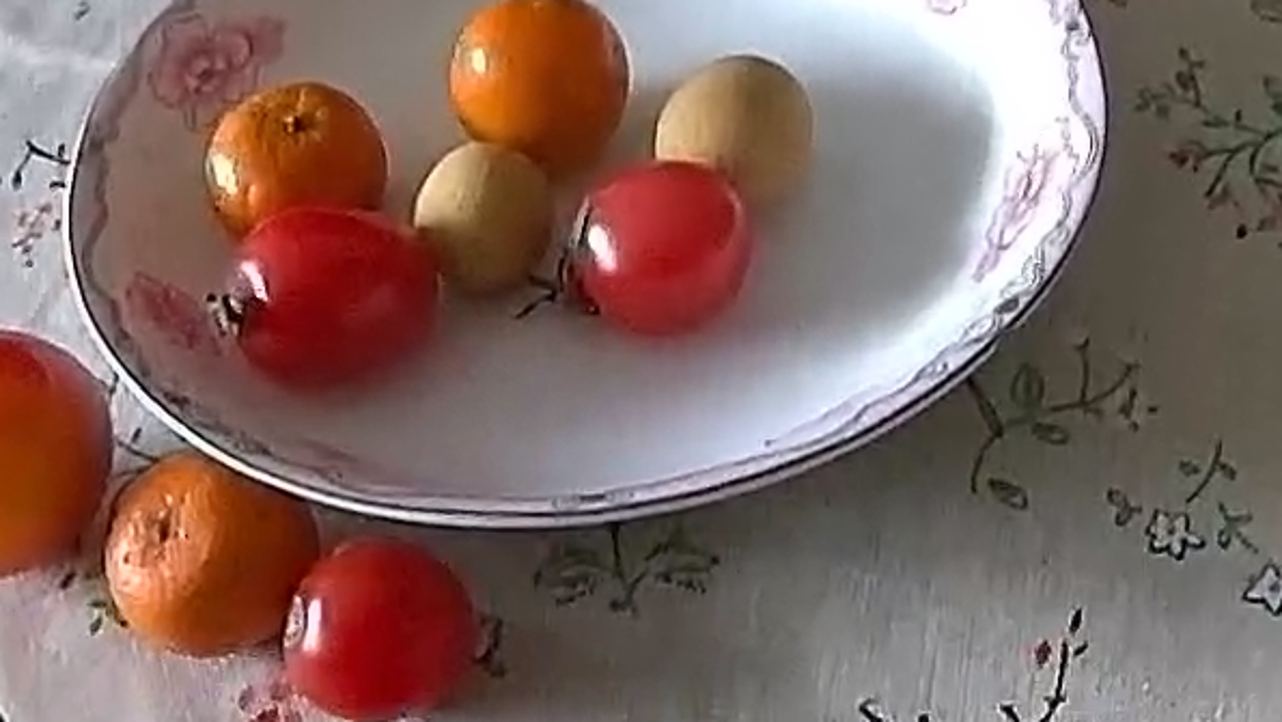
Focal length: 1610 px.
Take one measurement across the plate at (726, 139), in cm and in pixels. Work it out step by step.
Actual size ≈ 17.6 cm
Opposite edges: (71, 266), (1101, 67)
Apparent size = √((1101 − 71)² + (266 − 67)²) = 1049 px
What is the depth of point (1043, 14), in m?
0.262
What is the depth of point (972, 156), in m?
0.269
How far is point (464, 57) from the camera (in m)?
0.283
